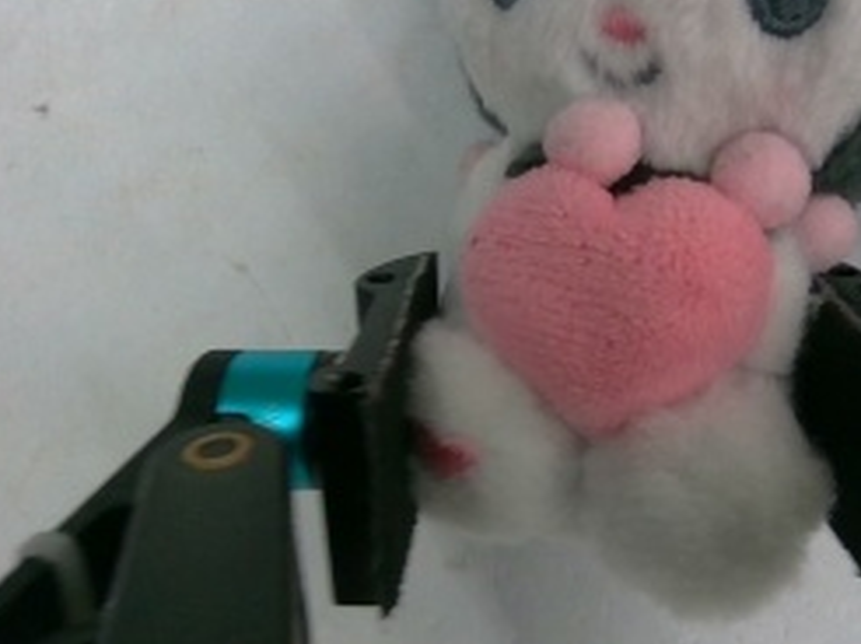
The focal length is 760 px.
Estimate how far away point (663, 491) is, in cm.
7.0
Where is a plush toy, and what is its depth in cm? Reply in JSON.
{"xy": [722, 19], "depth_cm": 7.2}
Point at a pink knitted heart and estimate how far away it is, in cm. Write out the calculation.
Location: (614, 285)
Edges: (518, 179), (716, 377)
Size in the image = sqrt((716 - 518)^2 + (377 - 179)^2) = 280 px
Physical size ≈ 2.6 cm
Distance = focal length * physical size / size in the image = 760 * 2.6 / 280 = 7.1 cm
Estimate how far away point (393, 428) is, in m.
0.073
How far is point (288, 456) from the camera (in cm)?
6.7
